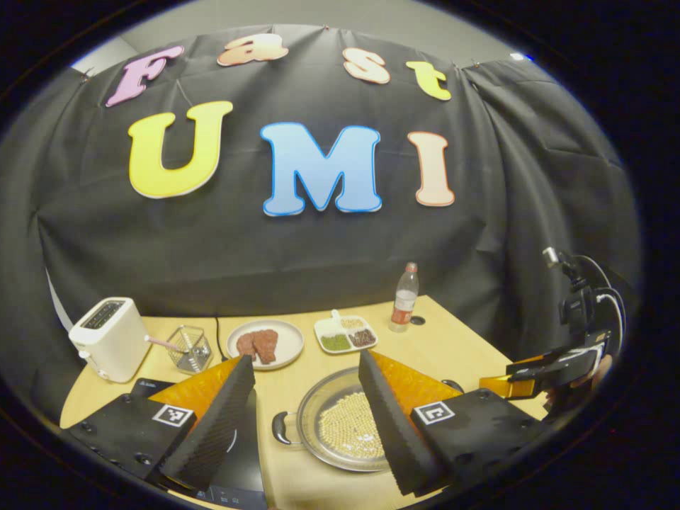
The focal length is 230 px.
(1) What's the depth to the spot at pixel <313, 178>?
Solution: Approximately 670 mm
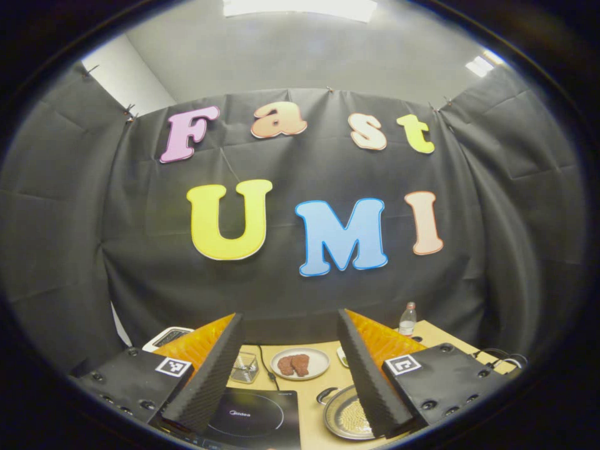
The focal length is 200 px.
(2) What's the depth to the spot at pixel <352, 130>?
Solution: Approximately 892 mm
